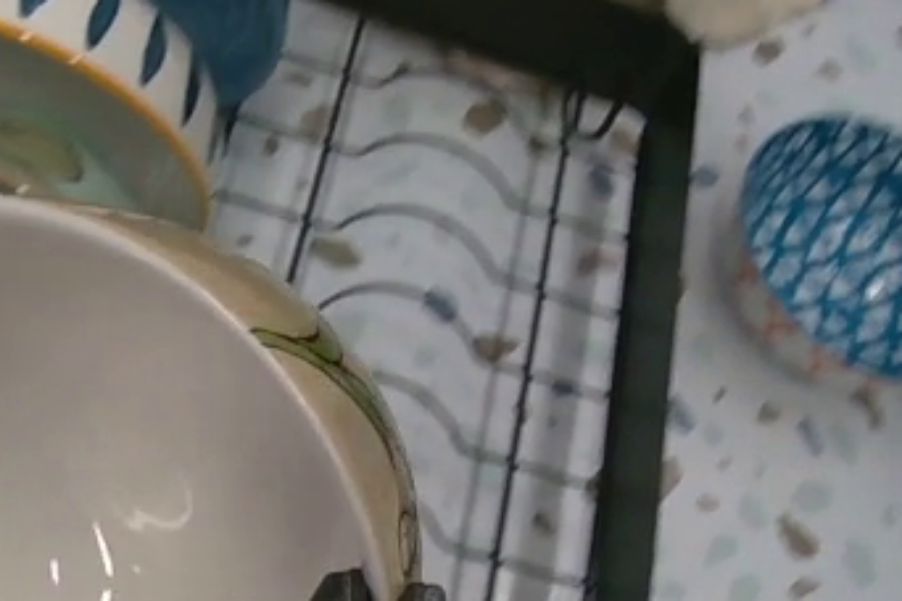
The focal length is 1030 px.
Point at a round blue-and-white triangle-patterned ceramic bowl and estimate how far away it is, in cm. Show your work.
Pixel: (874, 267)
Endpoints: (874, 125), (874, 372)
Apparent size = 372 − 125 = 247 px
Physical size ≈ 10.1 cm
Distance = focal length × physical size / apparent size = 1030 × 10.1 / 247 = 42.1 cm
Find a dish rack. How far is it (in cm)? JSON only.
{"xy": [473, 214], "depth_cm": 42.0}
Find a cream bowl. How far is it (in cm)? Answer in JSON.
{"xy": [51, 459], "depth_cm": 17.7}
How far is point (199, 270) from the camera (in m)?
0.138
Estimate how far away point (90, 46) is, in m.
0.268
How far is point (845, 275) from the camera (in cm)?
44.0
